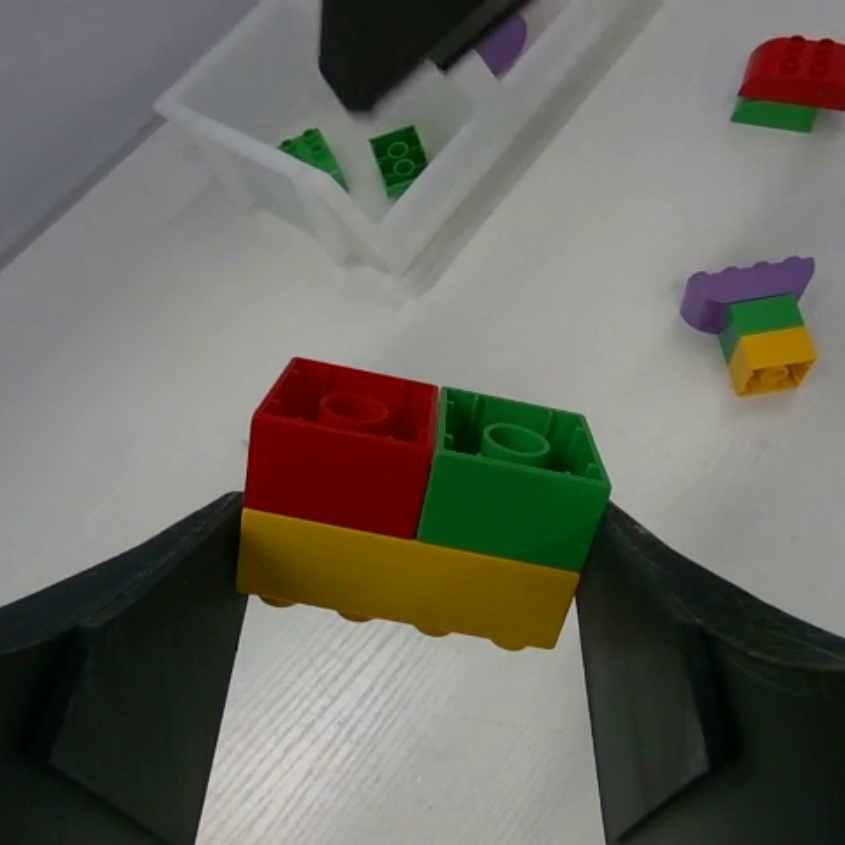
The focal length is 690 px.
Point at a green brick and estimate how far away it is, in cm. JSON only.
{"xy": [518, 492], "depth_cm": 11.8}
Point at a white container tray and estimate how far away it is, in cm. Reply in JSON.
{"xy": [256, 92], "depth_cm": 45.3}
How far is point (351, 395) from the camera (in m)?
0.131
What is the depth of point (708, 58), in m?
0.454
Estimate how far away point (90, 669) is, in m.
0.081
